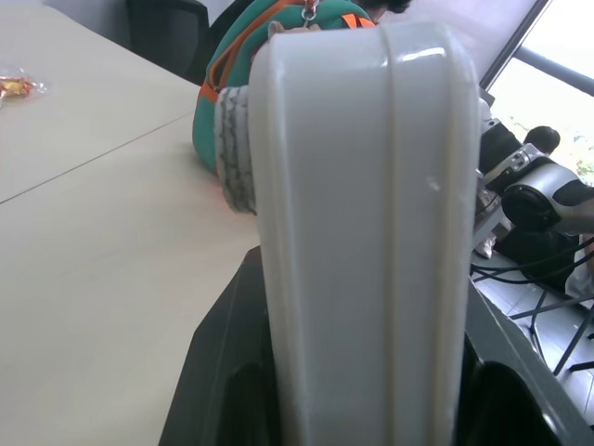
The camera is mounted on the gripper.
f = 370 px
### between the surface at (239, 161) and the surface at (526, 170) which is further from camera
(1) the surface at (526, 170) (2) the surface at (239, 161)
1

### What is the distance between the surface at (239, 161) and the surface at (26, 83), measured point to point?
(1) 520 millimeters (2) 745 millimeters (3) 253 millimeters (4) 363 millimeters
1

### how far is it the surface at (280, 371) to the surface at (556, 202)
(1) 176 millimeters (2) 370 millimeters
2

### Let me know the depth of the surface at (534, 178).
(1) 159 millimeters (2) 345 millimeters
2

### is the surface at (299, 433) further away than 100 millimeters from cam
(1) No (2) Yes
1

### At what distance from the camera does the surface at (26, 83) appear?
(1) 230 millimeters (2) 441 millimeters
2

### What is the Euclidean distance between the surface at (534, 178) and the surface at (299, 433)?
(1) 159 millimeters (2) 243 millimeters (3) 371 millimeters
3

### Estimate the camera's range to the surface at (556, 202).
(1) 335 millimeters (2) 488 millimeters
1

